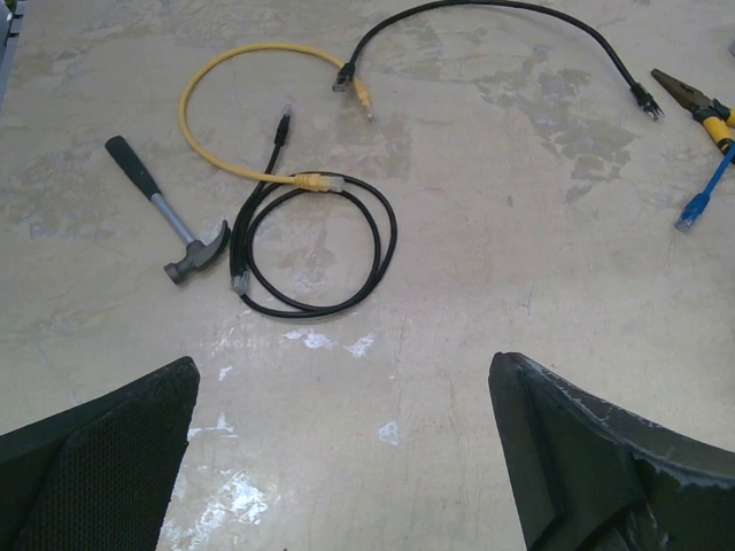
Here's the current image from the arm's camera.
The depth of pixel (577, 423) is 4 inches.
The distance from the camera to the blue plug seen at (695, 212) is 17 inches.
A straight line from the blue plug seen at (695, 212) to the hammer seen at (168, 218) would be 18 inches long.
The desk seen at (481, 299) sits 16 inches from the camera.
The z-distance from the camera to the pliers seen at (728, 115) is 19 inches.
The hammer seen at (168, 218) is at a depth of 17 inches.
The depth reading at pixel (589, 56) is 21 inches.
